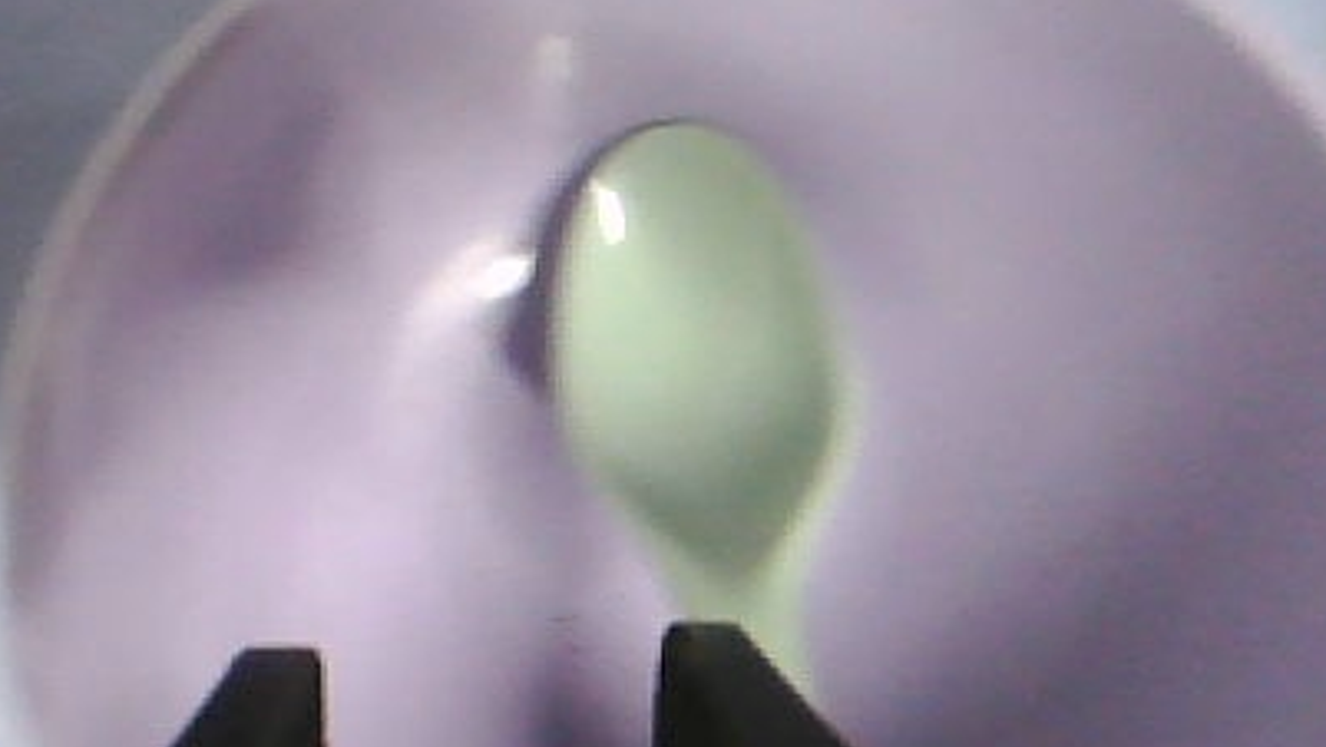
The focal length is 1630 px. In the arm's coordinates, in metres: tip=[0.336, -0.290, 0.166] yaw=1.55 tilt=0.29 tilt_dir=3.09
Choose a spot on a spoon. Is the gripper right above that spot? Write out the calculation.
Spoon: at (702, 355)
Where the gripper would land: (461, 530)
Error right in the image: about 0.028 m
Error up in the image: about 0.023 m
Image right, in the arm's axes = (cos(yaw), sin(yaw)) = (cos(1.55), sin(1.55)) = (0.021, 1.000)
Image up, in the arm's axes = (-sin(yaw), cos(yaw)) = (-1.000, 0.021)
Move = error right * image right + error up * image up = 0.028 * (0.021, 1.000) + 0.023 * (-1.000, 0.021) = (-0.022, 0.028) m
Target = tip + move = (0.336, -0.290) + (-0.022, 0.028) = (0.314, -0.262) m
Distance to move = sqrt((-0.022)^2 + 0.028^2) = 0.036 m
Lined up (within 0.02 m)? 0.036 >= 0.02, so no
